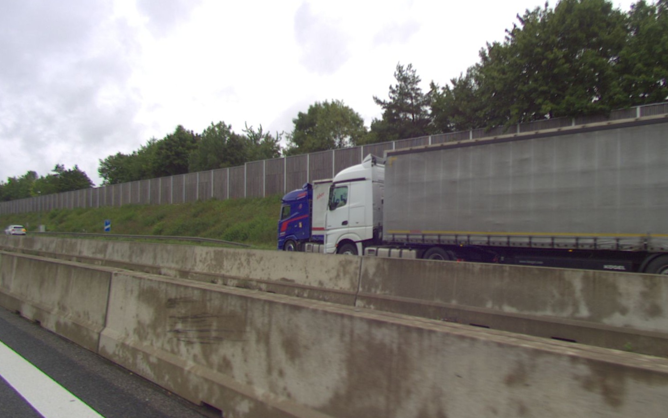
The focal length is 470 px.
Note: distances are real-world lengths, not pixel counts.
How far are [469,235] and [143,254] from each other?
967 centimetres

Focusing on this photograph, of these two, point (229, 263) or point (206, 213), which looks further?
point (206, 213)

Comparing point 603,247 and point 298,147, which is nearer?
point 603,247

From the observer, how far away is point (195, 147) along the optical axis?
7833 centimetres

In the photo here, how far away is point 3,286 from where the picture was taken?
8.87 metres

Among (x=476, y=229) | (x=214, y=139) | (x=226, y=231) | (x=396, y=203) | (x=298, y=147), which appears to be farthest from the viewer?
(x=214, y=139)

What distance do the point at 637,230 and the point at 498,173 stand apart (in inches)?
141

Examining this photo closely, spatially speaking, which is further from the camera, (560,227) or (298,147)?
(298,147)

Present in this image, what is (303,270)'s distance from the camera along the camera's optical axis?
9227 millimetres

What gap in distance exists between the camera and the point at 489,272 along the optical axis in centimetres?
634

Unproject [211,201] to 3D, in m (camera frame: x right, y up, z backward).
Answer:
(-15.88, 0.91, -62.44)

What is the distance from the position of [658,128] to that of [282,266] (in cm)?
855

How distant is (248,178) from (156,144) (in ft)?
89.0

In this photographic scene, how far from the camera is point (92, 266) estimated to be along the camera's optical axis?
53.5 ft

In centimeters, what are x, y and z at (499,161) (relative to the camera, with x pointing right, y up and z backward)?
(443, 124, -1225)

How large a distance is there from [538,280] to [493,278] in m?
0.62

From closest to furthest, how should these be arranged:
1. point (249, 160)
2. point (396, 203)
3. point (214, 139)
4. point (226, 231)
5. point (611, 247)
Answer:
point (611, 247)
point (396, 203)
point (226, 231)
point (249, 160)
point (214, 139)

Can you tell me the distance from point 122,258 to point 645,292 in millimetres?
14847

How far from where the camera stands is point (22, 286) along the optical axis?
8.65m

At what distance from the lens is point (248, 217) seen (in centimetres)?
5140

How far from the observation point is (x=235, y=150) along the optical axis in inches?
2641

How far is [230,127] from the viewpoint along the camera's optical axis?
231 ft

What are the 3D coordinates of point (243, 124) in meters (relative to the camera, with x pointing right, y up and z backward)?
(-12.47, 11.47, -66.86)
